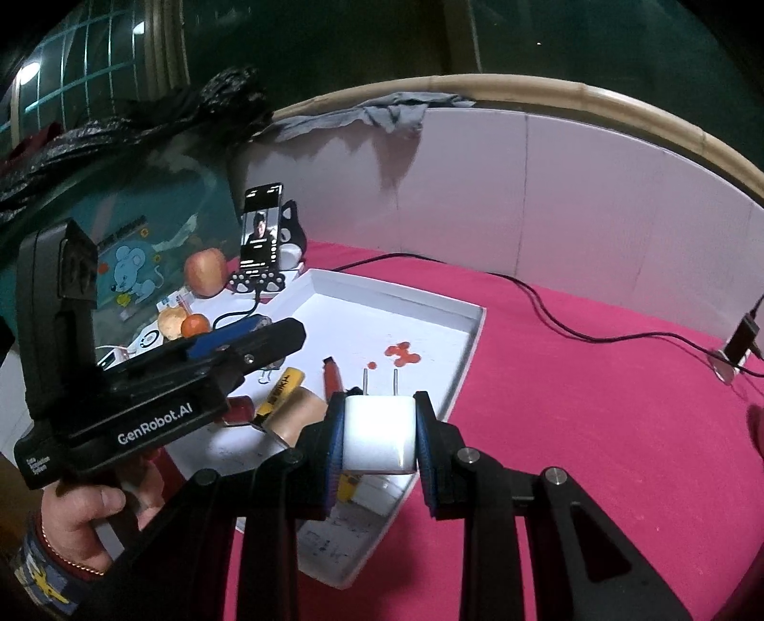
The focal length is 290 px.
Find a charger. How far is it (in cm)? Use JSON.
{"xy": [380, 423], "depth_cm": 10.3}
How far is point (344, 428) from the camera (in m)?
0.105
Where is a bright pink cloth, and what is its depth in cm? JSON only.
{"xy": [614, 421], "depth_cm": 21.6}
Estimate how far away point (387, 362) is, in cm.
32.1
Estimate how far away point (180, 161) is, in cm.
39.3
